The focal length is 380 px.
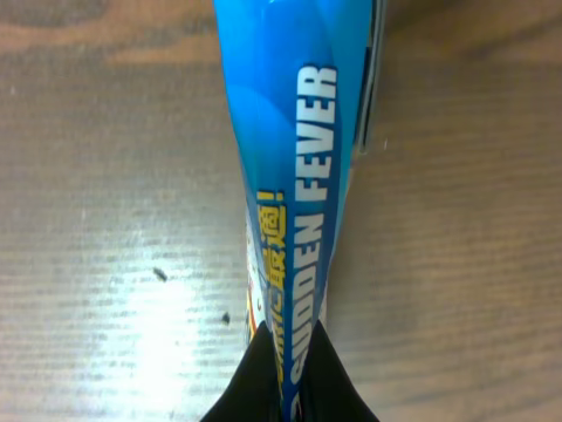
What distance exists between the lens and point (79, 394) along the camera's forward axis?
0.597 ft

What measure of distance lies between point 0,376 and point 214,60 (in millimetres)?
175

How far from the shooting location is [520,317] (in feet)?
0.569

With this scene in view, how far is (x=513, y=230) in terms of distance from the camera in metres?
0.164

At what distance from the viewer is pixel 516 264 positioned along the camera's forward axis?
168 mm

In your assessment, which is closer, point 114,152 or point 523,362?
point 114,152

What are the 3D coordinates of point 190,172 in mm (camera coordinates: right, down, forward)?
(-38, -16, 159)

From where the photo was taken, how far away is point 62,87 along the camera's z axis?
0.500 feet

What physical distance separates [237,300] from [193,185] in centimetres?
5.5

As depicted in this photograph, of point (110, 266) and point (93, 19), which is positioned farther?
point (110, 266)

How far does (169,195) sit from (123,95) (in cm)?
4.3

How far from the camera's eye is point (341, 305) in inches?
6.78

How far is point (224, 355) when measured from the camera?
17.7cm

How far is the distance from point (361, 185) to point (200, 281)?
8.2 cm

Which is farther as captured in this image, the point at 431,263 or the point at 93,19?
the point at 431,263

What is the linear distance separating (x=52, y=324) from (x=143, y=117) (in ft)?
0.339

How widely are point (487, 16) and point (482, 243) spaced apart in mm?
93

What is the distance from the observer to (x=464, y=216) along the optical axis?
163 millimetres

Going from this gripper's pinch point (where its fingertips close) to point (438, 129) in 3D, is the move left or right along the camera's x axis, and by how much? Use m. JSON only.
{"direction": "right", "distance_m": 0.063}

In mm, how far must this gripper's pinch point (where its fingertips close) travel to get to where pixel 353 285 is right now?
81

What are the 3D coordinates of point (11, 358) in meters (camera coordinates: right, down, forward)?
(-0.125, 0.068, 0.178)

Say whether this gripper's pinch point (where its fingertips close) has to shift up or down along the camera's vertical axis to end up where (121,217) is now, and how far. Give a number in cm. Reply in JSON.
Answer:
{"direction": "up", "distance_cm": 3.2}

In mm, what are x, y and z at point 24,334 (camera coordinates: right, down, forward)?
(-117, 57, 175)

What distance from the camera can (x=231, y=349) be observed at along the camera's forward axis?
0.580 ft

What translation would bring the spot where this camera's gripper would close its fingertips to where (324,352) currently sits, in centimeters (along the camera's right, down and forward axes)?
(0.6, -0.7, -2.2)
